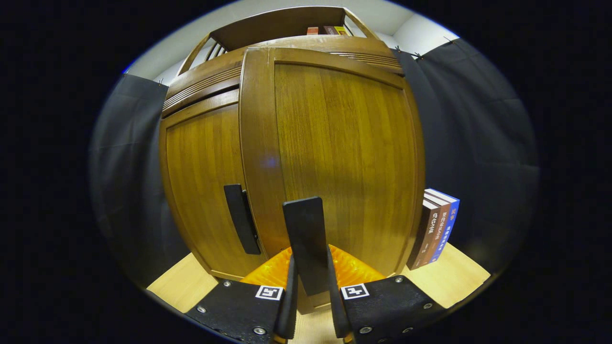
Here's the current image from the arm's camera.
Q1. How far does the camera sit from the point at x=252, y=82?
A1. roughly 11.4 centimeters

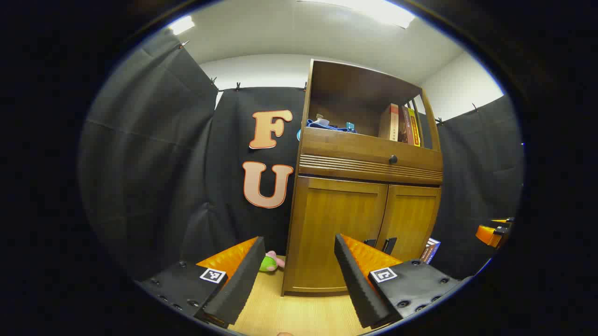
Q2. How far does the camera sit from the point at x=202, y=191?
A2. roughly 85.2 centimeters

